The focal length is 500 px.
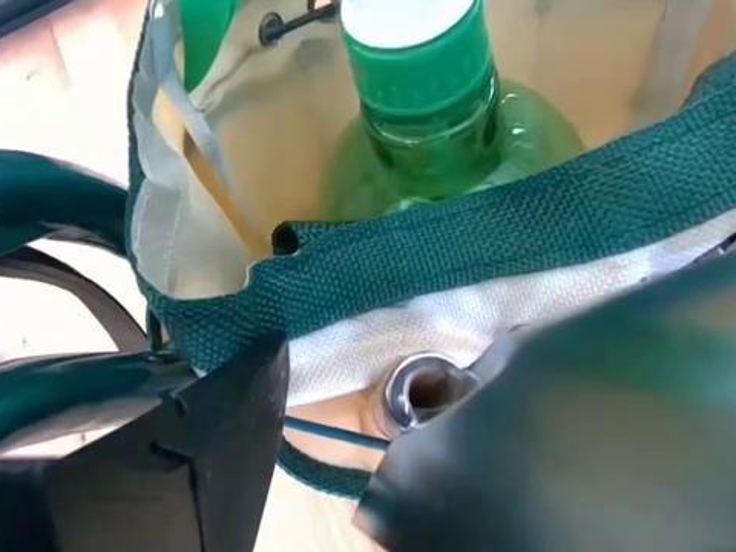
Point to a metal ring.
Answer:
(416, 390)

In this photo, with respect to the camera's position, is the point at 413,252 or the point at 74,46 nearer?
the point at 413,252

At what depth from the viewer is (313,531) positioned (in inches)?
7.40

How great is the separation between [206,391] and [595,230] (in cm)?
8.0

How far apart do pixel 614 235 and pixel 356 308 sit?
0.177ft

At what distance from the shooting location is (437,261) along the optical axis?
0.100 meters

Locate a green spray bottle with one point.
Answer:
(439, 112)

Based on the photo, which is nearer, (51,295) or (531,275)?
(531,275)

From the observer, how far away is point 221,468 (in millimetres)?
67

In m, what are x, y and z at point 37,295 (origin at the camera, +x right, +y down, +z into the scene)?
(-0.178, 0.010, 0.262)

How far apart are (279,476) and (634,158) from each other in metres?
0.168

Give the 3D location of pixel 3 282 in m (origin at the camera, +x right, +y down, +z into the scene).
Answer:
(-0.203, 0.004, 0.270)

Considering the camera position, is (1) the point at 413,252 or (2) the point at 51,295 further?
(2) the point at 51,295

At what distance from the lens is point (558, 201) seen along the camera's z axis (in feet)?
0.328

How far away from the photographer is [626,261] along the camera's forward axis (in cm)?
10.4

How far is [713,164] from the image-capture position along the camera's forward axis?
0.100 m

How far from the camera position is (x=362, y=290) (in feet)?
0.325

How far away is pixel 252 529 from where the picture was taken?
8.2 centimetres
